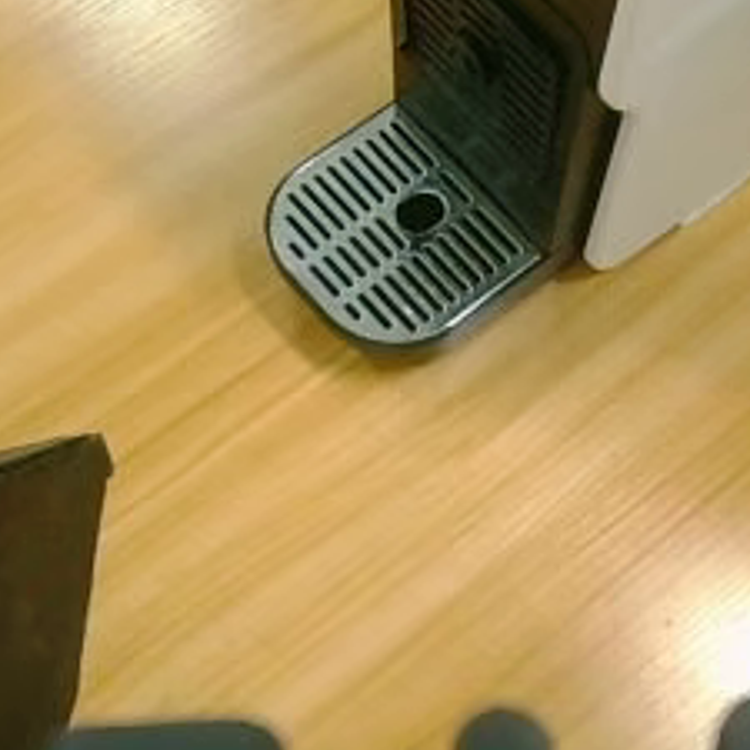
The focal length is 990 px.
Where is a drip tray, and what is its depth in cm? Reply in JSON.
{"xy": [381, 228], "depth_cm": 35.1}
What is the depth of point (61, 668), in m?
0.108
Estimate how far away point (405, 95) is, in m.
0.354
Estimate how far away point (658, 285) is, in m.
0.381
